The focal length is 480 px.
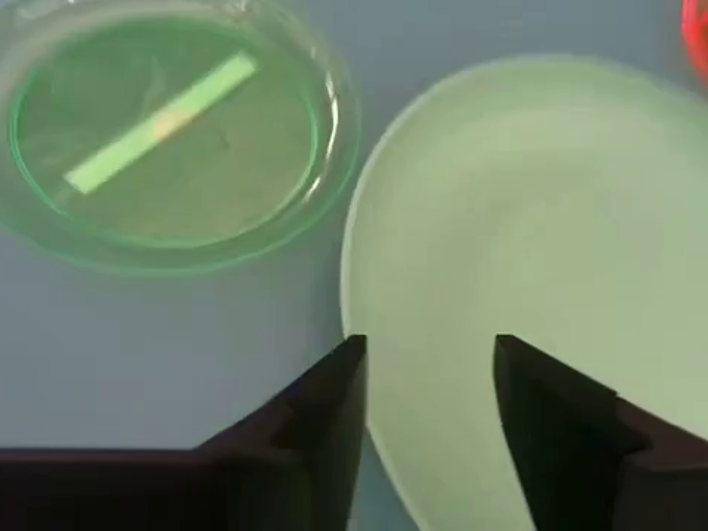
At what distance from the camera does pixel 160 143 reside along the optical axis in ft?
0.687

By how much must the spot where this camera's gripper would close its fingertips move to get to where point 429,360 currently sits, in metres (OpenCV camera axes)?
(0.011, 0.015, 0.068)

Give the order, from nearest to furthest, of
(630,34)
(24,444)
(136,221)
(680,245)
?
(24,444) → (136,221) → (680,245) → (630,34)

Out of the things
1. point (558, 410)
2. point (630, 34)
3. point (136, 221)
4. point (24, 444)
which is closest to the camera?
point (558, 410)

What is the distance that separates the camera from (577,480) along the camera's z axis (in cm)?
6.6

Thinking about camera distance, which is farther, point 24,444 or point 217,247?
point 217,247

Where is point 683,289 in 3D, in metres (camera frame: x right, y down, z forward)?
(0.159, 0.012, 0.219)

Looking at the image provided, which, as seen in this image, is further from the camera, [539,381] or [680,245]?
[680,245]

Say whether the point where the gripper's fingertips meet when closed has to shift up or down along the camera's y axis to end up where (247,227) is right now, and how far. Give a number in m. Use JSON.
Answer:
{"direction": "up", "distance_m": 0.036}

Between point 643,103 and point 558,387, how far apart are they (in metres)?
0.215

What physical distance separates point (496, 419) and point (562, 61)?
0.537 feet

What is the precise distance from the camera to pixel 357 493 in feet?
0.542

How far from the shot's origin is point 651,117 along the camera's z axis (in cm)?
23.1

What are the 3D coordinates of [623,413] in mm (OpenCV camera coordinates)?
(39, 22, 66)

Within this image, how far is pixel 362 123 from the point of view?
235 mm

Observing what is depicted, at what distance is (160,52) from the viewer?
0.229m

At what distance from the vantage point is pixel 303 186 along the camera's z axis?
0.703 ft

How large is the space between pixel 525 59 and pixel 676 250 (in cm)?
12.0

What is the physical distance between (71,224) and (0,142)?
0.149 feet

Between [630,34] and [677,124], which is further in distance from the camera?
[630,34]

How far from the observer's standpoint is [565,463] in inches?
2.75

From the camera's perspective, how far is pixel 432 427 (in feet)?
0.538

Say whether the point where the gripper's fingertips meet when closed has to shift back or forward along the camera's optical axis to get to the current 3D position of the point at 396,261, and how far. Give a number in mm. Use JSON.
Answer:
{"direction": "forward", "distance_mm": 70}

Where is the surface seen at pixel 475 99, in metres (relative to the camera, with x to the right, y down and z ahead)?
(0.053, -0.072, 0.204)

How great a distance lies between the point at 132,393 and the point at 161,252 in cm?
5.3

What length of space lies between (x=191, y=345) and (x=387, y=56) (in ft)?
0.590

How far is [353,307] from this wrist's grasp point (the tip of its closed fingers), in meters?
0.056
